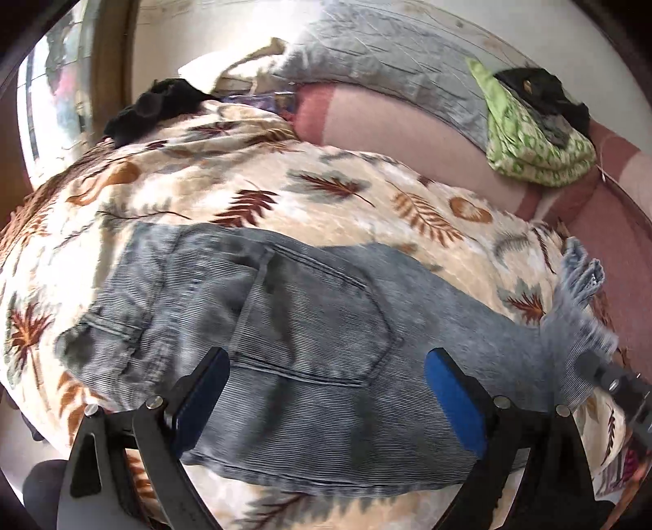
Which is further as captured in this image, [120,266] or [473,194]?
[473,194]

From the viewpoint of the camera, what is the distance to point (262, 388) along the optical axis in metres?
0.140

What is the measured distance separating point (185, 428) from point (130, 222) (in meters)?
0.298

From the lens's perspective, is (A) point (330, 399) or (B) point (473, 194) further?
(B) point (473, 194)

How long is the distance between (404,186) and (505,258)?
9.60 inches

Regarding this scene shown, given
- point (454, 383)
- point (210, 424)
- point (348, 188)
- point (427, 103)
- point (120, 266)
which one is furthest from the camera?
point (427, 103)

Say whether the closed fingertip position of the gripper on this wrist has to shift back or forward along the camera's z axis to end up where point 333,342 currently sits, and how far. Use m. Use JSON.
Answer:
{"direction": "forward", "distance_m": 0.051}

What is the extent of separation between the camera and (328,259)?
0.229 m

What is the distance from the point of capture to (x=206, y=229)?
200 mm

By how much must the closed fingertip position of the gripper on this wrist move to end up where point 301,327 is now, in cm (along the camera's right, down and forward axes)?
(-1.7, -0.1, 4.7)

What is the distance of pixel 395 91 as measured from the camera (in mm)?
476

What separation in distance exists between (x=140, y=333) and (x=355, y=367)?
0.159m

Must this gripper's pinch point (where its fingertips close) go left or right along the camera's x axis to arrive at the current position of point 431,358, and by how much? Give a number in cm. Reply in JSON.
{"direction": "right", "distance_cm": 4.9}

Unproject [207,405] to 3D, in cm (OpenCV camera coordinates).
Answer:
(-4.4, 4.7, 7.8)

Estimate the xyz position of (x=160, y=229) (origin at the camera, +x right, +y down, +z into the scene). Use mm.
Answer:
(-154, -48, 195)

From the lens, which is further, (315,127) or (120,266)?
(315,127)

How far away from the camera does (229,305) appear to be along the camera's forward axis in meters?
0.158

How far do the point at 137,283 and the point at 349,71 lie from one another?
629mm

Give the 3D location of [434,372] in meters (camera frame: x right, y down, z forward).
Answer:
(0.049, 0.041, 0.100)

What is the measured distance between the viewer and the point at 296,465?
0.108m

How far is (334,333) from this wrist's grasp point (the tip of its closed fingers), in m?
0.056

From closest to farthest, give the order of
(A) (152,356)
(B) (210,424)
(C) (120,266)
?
1. (B) (210,424)
2. (A) (152,356)
3. (C) (120,266)

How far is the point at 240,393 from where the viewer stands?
13.2 cm

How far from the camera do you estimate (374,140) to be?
0.550 metres

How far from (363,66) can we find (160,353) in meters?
0.667

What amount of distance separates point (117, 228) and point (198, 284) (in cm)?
19.2

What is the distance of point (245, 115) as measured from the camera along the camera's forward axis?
1.664ft
